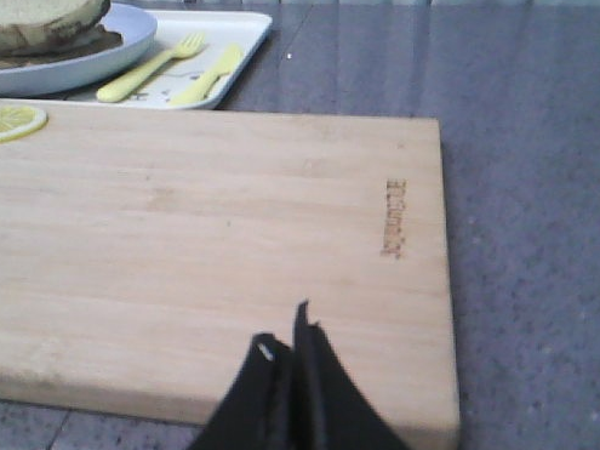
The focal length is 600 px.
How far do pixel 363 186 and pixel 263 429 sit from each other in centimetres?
24.1

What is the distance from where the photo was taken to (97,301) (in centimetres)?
24.0

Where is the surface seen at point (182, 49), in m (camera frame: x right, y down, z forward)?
(-0.108, -0.162, 0.544)

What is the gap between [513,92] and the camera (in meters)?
0.465

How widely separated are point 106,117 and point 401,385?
282mm

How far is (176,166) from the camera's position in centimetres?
33.5

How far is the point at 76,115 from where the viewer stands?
0.397 m

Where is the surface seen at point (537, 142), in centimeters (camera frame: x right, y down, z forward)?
(15.2, -5.3, 39.0)

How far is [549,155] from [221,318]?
24.6 cm

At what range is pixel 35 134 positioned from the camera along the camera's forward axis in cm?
37.5

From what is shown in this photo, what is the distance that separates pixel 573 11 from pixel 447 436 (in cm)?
60.9

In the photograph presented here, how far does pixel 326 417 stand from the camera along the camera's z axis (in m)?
0.082

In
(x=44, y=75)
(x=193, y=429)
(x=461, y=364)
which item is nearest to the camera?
(x=193, y=429)

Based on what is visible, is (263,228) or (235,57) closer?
(263,228)

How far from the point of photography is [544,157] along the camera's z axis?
37.4 centimetres

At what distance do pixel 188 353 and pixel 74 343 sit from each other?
44 millimetres

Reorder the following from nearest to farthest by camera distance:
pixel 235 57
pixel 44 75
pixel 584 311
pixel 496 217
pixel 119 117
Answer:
1. pixel 584 311
2. pixel 496 217
3. pixel 119 117
4. pixel 44 75
5. pixel 235 57

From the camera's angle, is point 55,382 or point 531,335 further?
point 531,335

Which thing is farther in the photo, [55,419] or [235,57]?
[235,57]

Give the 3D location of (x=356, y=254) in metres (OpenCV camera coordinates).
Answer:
(0.025, 0.013, 0.262)

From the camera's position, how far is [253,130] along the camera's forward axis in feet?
1.224

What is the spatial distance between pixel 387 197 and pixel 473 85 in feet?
0.727

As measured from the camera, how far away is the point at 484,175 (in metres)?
0.355
